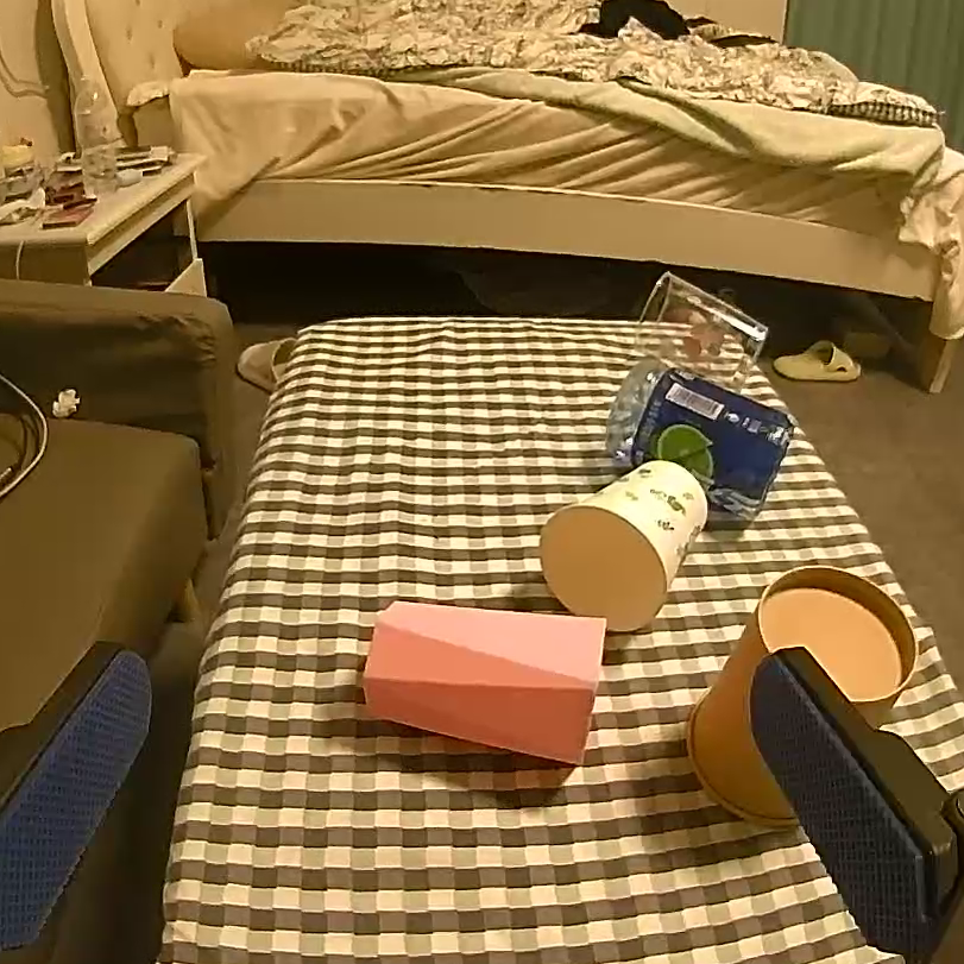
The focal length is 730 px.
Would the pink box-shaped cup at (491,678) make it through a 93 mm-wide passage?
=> yes
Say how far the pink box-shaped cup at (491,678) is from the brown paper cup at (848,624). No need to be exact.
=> ~151 mm
